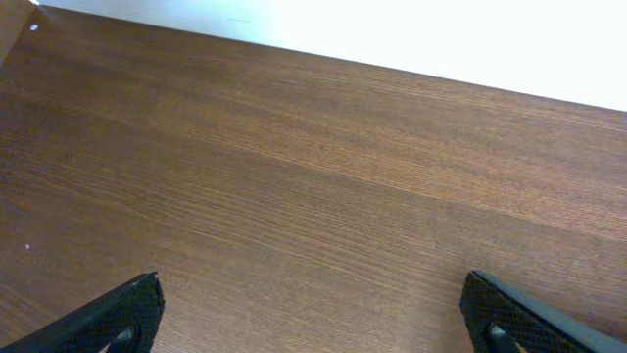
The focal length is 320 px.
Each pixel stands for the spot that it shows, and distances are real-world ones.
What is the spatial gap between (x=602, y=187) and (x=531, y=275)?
0.412ft

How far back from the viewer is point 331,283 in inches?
13.12

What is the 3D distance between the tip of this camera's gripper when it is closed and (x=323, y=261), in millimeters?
252

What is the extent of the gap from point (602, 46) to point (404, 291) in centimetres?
29.7

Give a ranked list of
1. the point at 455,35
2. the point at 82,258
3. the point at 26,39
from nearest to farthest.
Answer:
the point at 455,35
the point at 82,258
the point at 26,39

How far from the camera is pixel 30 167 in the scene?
1.335 feet

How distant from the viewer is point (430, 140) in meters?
0.37

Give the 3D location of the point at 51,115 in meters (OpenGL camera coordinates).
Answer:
(-0.358, 0.084, -0.427)

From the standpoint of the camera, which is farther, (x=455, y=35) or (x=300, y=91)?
(x=300, y=91)

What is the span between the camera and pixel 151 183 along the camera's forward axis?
15.14 inches

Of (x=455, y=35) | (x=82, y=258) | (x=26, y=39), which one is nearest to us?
(x=455, y=35)

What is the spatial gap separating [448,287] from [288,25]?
0.34 metres

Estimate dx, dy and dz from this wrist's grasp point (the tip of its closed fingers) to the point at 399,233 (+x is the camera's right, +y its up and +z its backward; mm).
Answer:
(91, -27, -246)

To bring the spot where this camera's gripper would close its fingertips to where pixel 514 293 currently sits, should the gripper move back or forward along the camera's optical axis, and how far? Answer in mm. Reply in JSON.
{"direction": "back", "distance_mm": 20}

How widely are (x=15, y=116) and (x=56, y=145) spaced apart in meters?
0.09

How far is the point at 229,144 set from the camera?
1.279 ft

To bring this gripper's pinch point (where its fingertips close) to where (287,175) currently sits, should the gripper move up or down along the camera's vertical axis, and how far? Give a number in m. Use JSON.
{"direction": "up", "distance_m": 0.036}

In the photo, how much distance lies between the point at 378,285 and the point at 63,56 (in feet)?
1.74

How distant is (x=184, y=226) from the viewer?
365mm

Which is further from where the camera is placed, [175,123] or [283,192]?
[175,123]

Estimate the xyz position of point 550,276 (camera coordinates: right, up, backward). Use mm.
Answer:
(236, -99, -316)

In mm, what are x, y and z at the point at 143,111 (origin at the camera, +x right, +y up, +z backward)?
(-225, 87, -415)

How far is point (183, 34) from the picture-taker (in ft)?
1.46

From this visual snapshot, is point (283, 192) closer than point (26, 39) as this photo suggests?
Yes

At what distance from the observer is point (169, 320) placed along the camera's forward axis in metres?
0.34

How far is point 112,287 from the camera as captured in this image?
35.2 centimetres

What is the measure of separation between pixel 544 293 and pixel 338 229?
213mm
